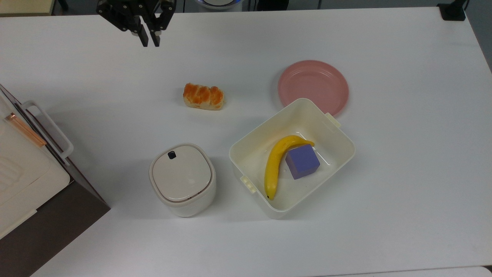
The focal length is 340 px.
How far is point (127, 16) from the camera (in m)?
0.56
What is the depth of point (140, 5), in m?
0.54
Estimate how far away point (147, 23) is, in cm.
57.5
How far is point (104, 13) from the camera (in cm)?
56.2
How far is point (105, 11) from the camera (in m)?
0.56
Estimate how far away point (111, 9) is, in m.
0.56
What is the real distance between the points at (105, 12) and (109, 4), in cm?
1.9
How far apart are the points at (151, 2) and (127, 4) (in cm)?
3.9
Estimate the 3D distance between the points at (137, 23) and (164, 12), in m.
0.07
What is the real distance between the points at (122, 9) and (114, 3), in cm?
1.6
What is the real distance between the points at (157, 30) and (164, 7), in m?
0.06
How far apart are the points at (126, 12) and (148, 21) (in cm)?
3.7
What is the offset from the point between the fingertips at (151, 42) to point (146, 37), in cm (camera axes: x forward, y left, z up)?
-0.4, 0.9, 0.7
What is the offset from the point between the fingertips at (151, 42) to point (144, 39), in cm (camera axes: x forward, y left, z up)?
-1.4, 0.9, 0.1
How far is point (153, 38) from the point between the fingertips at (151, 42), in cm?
2.6
